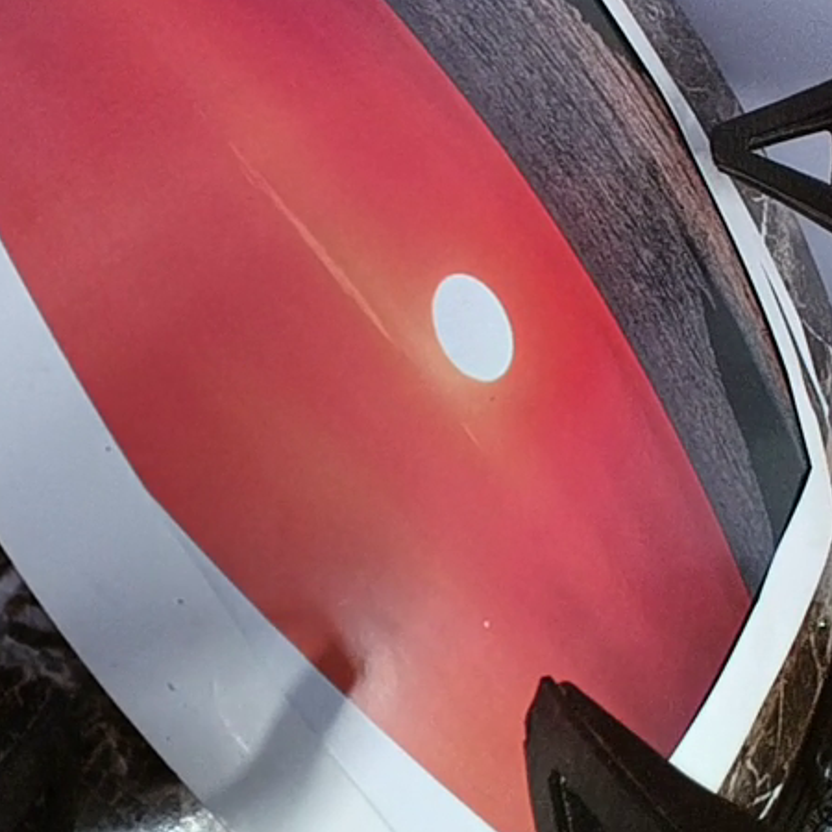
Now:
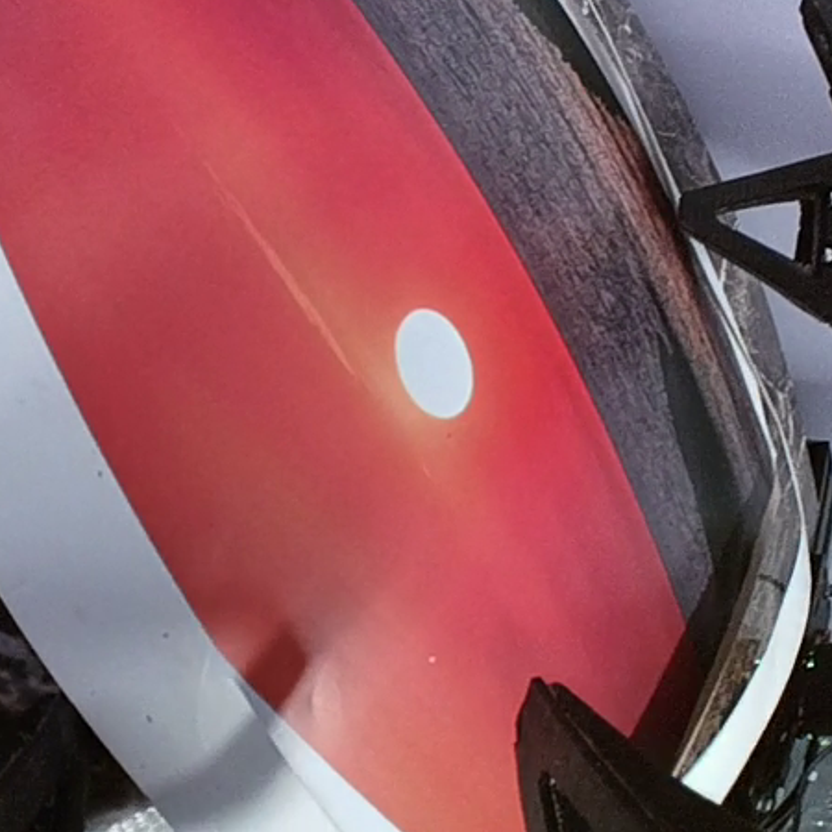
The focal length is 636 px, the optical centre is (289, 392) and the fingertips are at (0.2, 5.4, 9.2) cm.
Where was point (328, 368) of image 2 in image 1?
[365, 338]
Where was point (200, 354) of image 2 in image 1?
[235, 330]
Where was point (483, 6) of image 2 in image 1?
out of view
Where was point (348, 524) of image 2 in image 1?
[393, 492]
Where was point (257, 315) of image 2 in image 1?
[291, 289]
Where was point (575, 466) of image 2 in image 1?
[624, 426]
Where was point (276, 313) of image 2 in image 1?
[309, 286]
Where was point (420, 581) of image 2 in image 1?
[470, 546]
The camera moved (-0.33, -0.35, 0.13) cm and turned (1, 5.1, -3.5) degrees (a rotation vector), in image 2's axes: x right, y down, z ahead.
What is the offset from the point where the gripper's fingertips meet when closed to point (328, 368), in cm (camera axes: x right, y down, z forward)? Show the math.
Match in image 1: (365, 338)
Lens distortion: small
Corrected for the turn = (365, 338) rotated by (-1, -5.1, 3.5) degrees = (311, 352)
Shift in x = 311 - 328 = -17 px
Pixels from centre = 311 - 289 = 22 px
Depth = (focal length * move right - pixels from centre * move ahead) / shift = (636 * (-0.33) - 22 * 0.13) / (-17) = (-209.88 - 2.86) / (-17) = -212.74 / (-17) = 12.5 cm
Right of the camera = (x - centre x) * depth / focal length = (328 - 289) * 12.5 / 636 = 0.8 cm
Down from the camera = (y - centre y) * depth / focal length = (368 - 392) * 12.5 / 636 = -0.5 cm
Offset = (right, down, depth) - fingertips = (0.8, -0.5, 12.5) - (0.2, 5.4, 9.2) = (0.6, -5.9, 3.3) cm
Between the fingers? no
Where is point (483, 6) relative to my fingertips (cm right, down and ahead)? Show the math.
Match in image 1: out of view, so can't triangulate
Depth by eye ≈ 19.0 cm
Right of the camera ≈ 6.9 cm
Down from the camera ≈ -13.7 cm
Offset = (right, down, depth) - fingertips = (6.9, -13.7, 19.0) - (0.2, 5.4, 9.2) = (6.7, -19.1, 9.8) cm
Between the fingers? no
